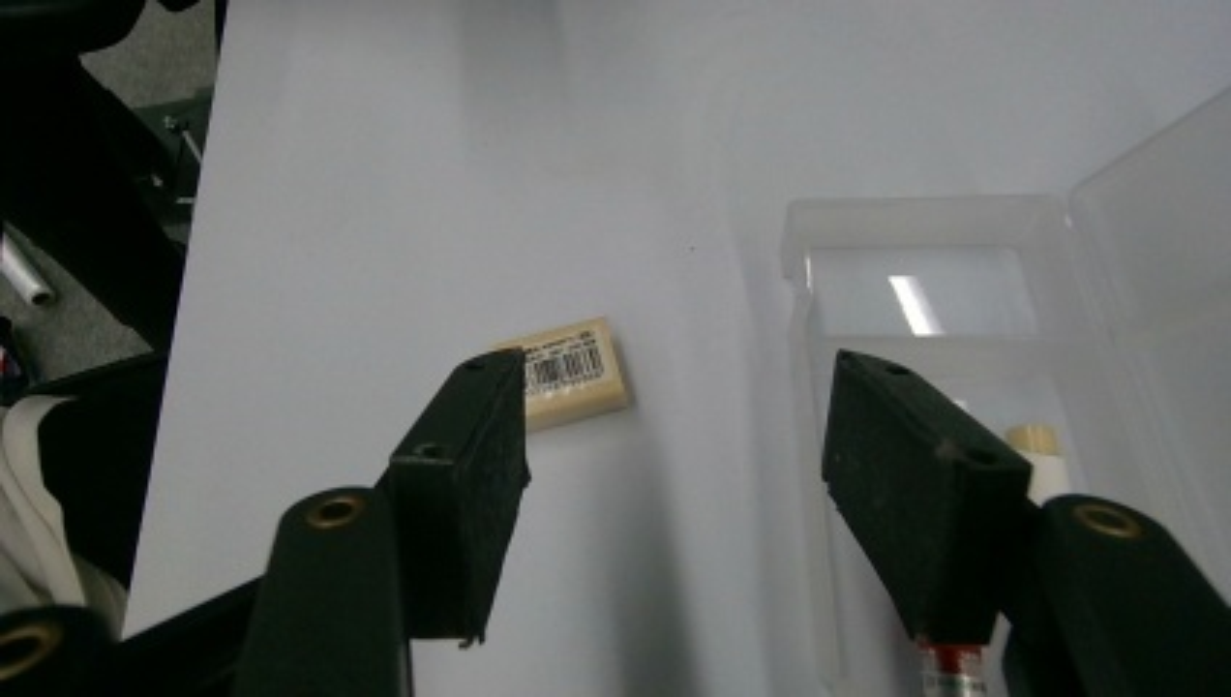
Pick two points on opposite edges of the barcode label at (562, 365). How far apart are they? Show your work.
Real size: about 1.2 cm
Edges: (557, 341), (568, 386)
Size in pixels = sqrt((568 - 557)^2 + (386 - 341)^2) = 46 px
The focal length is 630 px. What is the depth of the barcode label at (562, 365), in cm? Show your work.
Depth = focal length * real size / size in pixels = 630 * 1.2 / 46 = 16.4 cm
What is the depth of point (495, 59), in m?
0.237
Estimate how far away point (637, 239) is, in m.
0.194
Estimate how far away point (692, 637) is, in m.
0.143
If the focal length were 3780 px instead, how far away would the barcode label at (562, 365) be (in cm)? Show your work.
Depth = focal length * real size / size in pixels = 3780 * 1.2 / 46 = 98.6 cm
